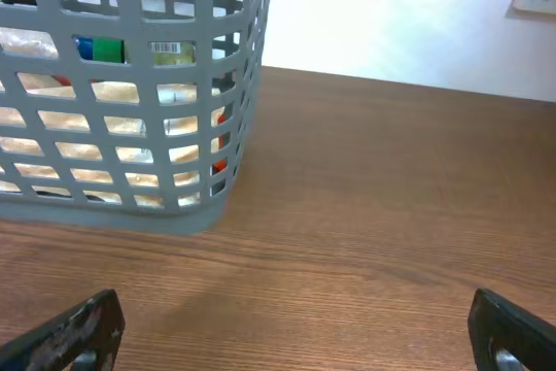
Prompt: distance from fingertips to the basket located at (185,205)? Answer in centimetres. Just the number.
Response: 19.5

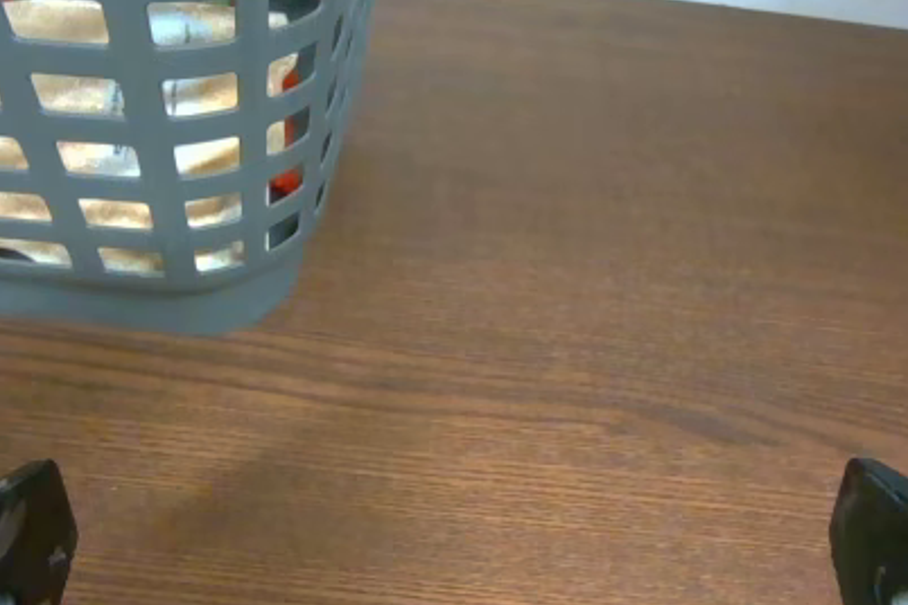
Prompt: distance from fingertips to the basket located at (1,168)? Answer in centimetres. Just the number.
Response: 20.3

